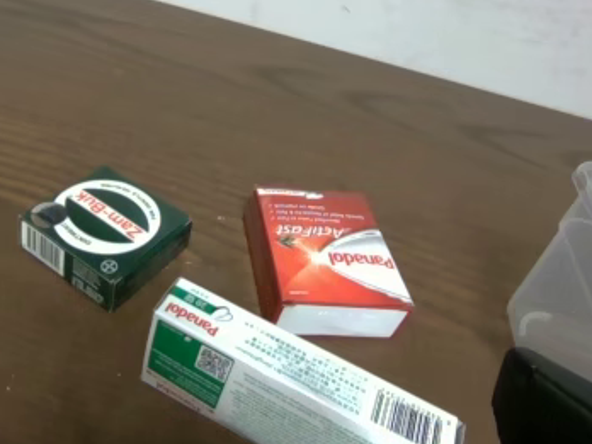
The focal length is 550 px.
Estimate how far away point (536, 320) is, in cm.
29.5
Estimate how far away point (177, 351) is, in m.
0.223
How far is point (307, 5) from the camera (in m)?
0.564
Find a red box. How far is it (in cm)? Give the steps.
Pixel: (327, 276)
Edges: (253, 260), (395, 264)
Size in the image = √((395 - 253)² + (264 - 260)²) = 142 px
Physical size ≈ 7.7 cm
Distance = focal length × physical size / size in the image = 550 × 7.7 / 142 = 29.8 cm
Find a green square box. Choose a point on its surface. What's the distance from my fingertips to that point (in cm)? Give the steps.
Where the fingertips would meet: at (215, 380), depth ≈ 9.5 cm
Green square box: at (104, 233), depth ≈ 27.9 cm
Ahead = object depth - fingertip depth = 27.9 - 9.5 = 18.4 cm
Right of the fingertips ≈ -5.8 cm
Down from the fingertips ≈ -0.9 cm
Straight-line distance = √(ahead² + right² + down²) = √(18.4² + (-5.8)² + (-0.9)²) = 19.3 cm
